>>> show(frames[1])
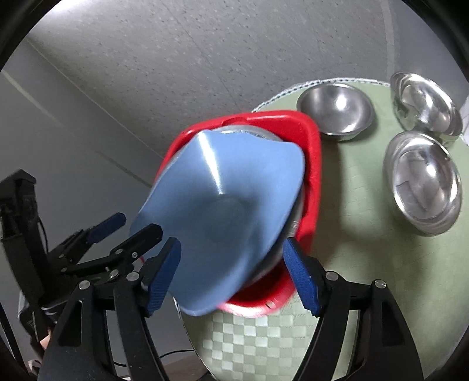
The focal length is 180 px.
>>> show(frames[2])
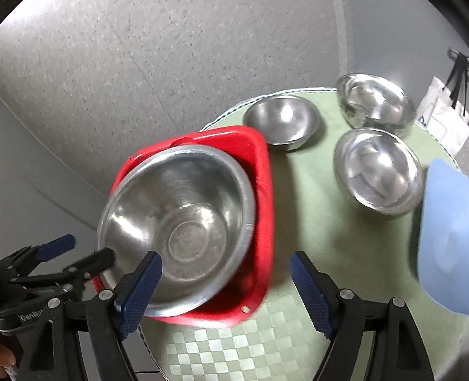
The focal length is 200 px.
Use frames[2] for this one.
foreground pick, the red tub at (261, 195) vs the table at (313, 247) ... the red tub
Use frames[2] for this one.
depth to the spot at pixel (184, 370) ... 182 mm
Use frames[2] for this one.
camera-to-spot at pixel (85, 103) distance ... 732 mm
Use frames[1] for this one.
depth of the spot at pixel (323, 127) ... 231 mm
